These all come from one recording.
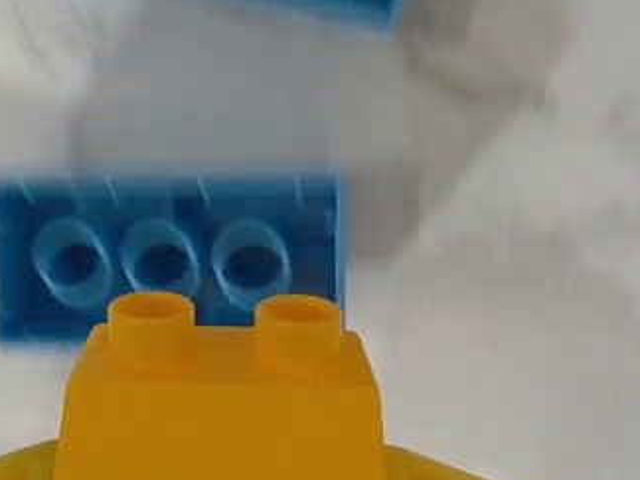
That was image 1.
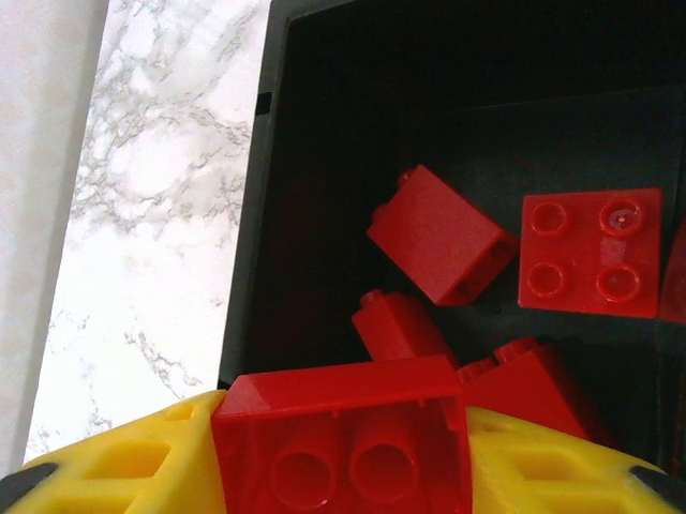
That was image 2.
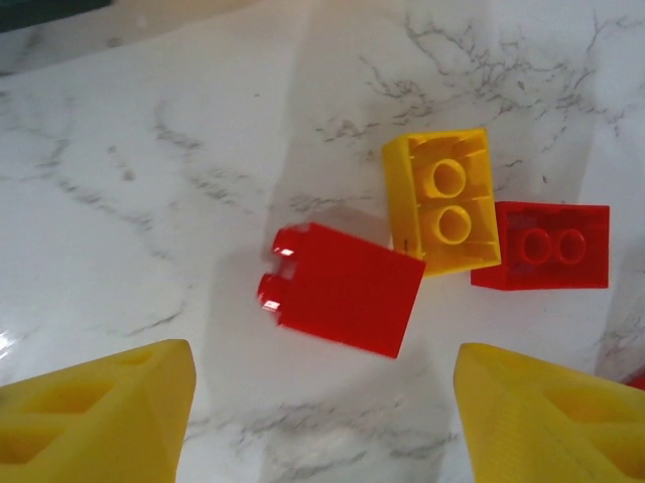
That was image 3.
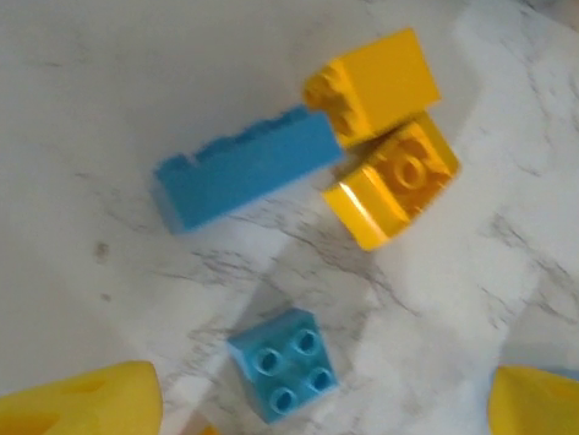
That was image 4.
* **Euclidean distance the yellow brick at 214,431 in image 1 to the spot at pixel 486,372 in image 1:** 3.6 in
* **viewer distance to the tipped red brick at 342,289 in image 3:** 4.5 in
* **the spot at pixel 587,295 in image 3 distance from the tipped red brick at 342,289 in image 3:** 5.0 in
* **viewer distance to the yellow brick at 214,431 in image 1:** 3.1 in
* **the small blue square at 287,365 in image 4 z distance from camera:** 6.9 in
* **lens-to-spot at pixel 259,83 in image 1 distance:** 5.9 in
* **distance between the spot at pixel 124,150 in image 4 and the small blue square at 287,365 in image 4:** 3.8 in
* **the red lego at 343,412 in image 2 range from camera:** 3.2 in
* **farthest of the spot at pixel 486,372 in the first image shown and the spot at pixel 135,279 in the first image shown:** the spot at pixel 486,372 in the first image shown
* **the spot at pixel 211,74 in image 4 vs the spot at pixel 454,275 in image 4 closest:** the spot at pixel 211,74 in image 4
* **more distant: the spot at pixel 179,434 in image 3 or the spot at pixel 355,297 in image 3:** the spot at pixel 355,297 in image 3
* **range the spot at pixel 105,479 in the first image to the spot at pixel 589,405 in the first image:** 4.3 in
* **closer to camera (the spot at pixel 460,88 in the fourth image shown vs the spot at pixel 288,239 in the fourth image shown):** the spot at pixel 288,239 in the fourth image shown
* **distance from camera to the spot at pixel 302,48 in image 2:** 5.1 in
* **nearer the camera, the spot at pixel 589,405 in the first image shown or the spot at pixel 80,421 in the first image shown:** the spot at pixel 80,421 in the first image shown
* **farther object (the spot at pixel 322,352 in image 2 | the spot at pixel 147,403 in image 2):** the spot at pixel 147,403 in image 2
